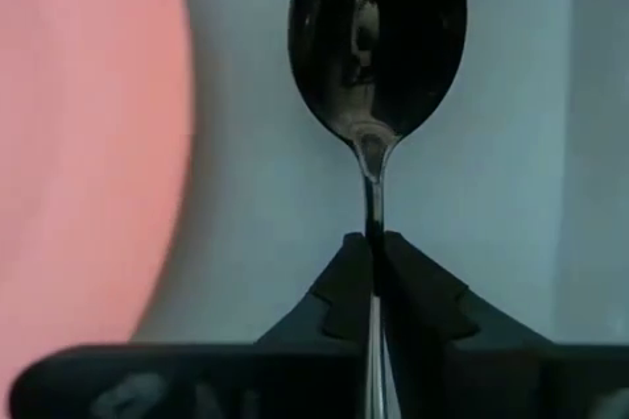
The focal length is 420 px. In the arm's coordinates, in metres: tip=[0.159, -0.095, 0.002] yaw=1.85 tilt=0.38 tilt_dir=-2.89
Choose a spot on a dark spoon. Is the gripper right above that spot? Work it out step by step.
Dark spoon: at (377, 37)
Spot straight below the gripper: (377, 244)
Offset right in the image ≈ -0.002 m
Offset up in the image ≈ 0.052 m
Image right, in the arm's axes = (cos(yaw), sin(yaw)) = (cos(1.85), sin(1.85)) = (-0.276, 0.961)
Image up, in the arm's axes = (-sin(yaw), cos(yaw)) = (-0.961, -0.276)
Move = offset right * image right + offset up * image up = -0.002 * (-0.276, 0.961) + 0.052 * (-0.961, -0.276) = (-0.049, -0.016) m
New position = tip + move = (0.159, -0.095) + (-0.049, -0.016) = (0.110, -0.111) m
Length of the move = sqrt((-0.049)^2 + (-0.016)^2) = 0.052 m
Lined up (within 0.02 m)? 0.052 >= 0.02, so no
